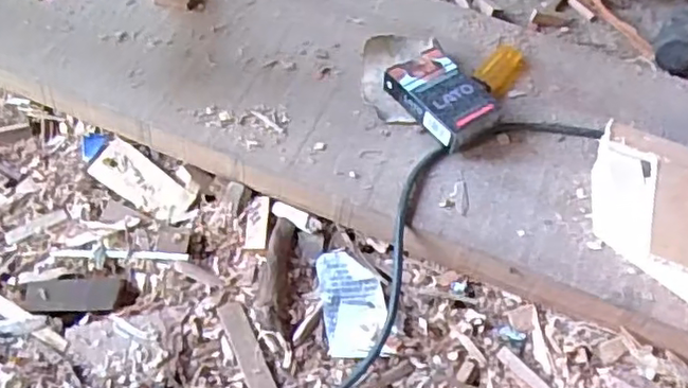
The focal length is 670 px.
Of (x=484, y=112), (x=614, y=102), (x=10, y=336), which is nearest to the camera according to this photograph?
(x=10, y=336)

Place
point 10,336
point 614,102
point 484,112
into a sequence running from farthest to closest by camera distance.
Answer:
point 614,102 > point 484,112 > point 10,336

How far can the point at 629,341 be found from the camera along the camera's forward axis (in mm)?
481

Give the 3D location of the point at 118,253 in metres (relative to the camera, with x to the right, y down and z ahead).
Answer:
(-0.176, 0.047, 0.522)

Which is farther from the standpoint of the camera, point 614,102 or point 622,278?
point 614,102

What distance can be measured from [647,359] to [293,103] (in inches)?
13.34

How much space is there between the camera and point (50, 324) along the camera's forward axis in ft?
1.616

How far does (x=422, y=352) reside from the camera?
1.623 feet

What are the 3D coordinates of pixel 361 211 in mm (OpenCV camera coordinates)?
(13, 13, 518)

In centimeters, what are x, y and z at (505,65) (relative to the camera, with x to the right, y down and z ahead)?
(14.9, -11.9, 62.1)

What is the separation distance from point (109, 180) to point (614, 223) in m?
0.405

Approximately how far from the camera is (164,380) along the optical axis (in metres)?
0.473

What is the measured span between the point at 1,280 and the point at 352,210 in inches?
10.80

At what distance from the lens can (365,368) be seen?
477 mm

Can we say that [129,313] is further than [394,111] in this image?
No

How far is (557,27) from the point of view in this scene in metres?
0.729

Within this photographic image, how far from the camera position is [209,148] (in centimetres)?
54.0

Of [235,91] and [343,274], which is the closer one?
[343,274]

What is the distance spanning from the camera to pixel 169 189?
553mm

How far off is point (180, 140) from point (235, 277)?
125 mm

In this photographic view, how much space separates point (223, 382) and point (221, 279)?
77 mm

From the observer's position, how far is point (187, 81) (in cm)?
57.7

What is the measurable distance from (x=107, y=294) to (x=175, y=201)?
9.0 cm
